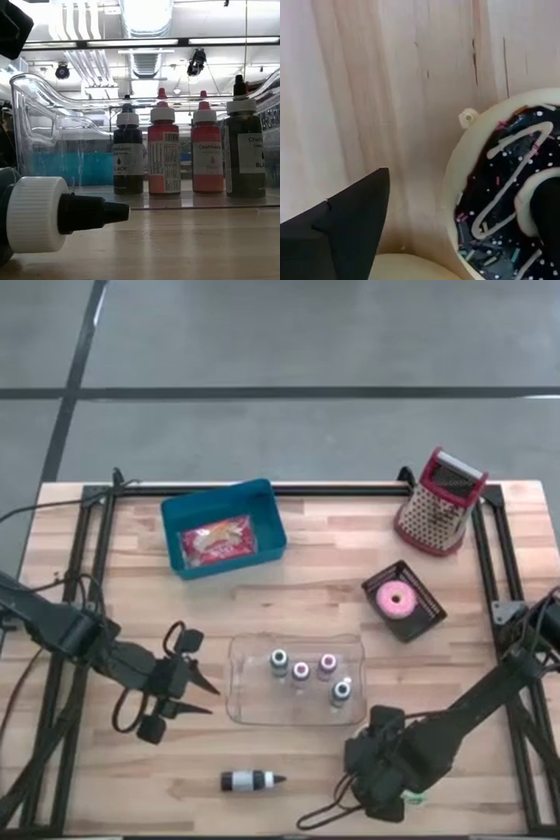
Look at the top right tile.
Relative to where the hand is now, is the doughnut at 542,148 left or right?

Right.

